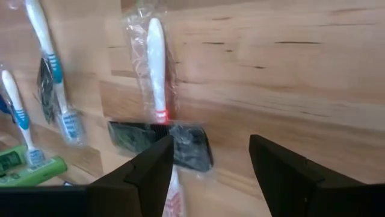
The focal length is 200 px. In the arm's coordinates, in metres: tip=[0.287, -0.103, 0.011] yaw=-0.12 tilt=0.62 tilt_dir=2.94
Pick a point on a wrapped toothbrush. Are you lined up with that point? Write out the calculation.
Wrapped toothbrush: pixel (157, 72)
Where the gripper would land, going straight down: (228, 131)
Offset right in the picture ≈ -0.050 m
Offset up in the picture ≈ 0.034 m
Picture right, in the arm's axes = (cos(yaw), sin(yaw)) = (cos(-0.12), sin(-0.12)) = (0.993, -0.120)
Picture up, in the arm's axes = (-sin(yaw), cos(yaw)) = (0.120, 0.993)
Move = offset right × picture right + offset up × picture up = -0.050 × (0.993, -0.120) + 0.034 × (0.120, 0.993) = (-0.046, 0.040) m
Target = tip + move = (0.287, -0.103) + (-0.046, 0.040) = (0.241, -0.063) m
Distance to move = √((-0.046)² + 0.040²) = 0.061 m
Lined up (within 0.02 m)? 0.061 ≥ 0.02, so no
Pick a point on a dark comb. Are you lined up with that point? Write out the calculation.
Dark comb: pixel (190, 148)
Where the gripper would land, going straight down: (228, 131)
Offset right in the picture ≈ -0.025 m
Offset up in the picture ≈ -0.017 m
Picture right, in the arm's axes = (cos(yaw), sin(yaw)) = (cos(-0.12), sin(-0.12)) = (0.993, -0.120)
Picture up, in the arm's axes = (-sin(yaw), cos(yaw)) = (0.120, 0.993)
Move = offset right × picture right + offset up × picture up = -0.025 × (0.993, -0.120) + (-0.017) × (0.120, 0.993) = (-0.027, -0.014) m
Target = tip + move = (0.287, -0.103) + (-0.027, -0.014) = (0.260, -0.117) m
Distance to move = √((-0.027)² + (-0.014)²) = 0.030 m
Lined up (within 0.02 m)? 0.030 ≥ 0.02, so no
